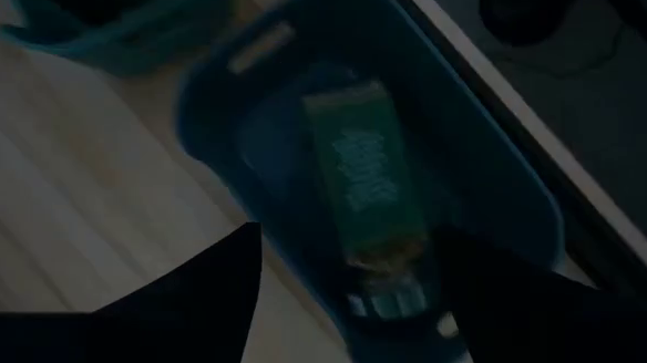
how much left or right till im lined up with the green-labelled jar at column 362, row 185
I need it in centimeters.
Right 0.8cm.

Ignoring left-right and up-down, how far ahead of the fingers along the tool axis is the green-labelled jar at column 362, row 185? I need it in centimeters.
5.0cm.

